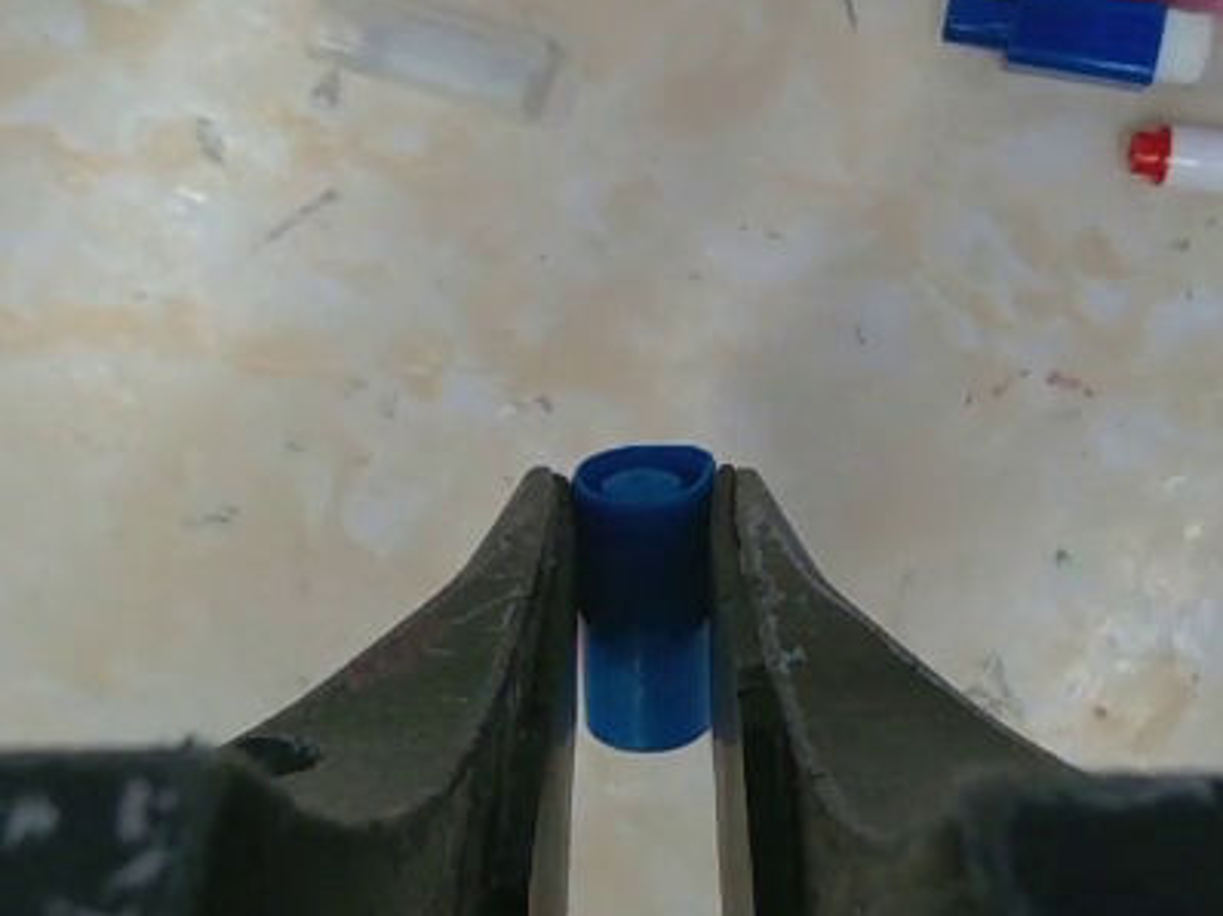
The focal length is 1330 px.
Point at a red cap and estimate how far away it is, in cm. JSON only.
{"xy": [1144, 152], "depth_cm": 20.9}
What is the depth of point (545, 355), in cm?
23.2
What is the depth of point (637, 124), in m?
0.227
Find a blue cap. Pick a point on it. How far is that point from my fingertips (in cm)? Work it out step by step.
Where the fingertips would meet: pixel (653, 497), depth ≈ 14.9 cm
Blue cap: pixel (637, 487), depth ≈ 14.1 cm
Forward = object depth - fingertip depth = 14.1 - 14.9 = -0.8 cm
Right of the fingertips ≈ -0.1 cm
Down from the fingertips ≈ -0.2 cm
Total distance = sqrt(forward^2 + right^2 + down^2) = sqrt((-0.8)^2 + (-0.1)^2 + (-0.2)^2) = 0.8 cm
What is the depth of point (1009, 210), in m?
0.219
